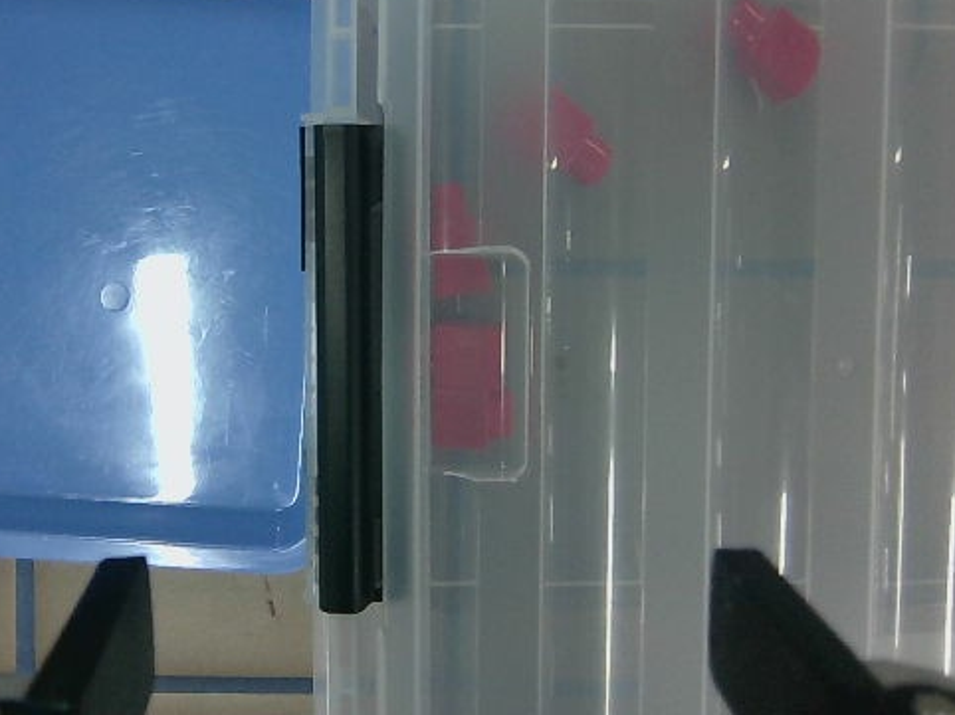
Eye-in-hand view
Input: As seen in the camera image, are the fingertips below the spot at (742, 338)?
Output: yes
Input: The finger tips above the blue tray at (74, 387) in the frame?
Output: no
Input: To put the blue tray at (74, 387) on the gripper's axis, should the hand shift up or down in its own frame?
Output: down
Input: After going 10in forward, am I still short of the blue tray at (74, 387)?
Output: yes
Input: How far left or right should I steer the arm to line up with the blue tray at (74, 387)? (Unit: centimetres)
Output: left 17
